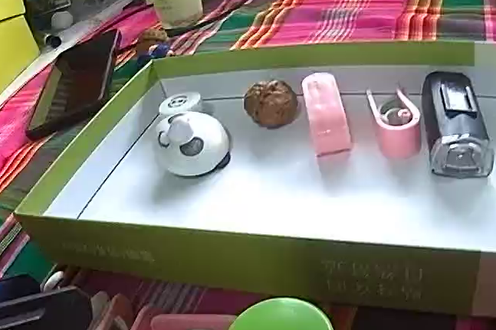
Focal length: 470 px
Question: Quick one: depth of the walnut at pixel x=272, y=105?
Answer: 24.2 centimetres

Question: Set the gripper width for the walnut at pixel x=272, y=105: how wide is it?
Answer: 2.9 centimetres

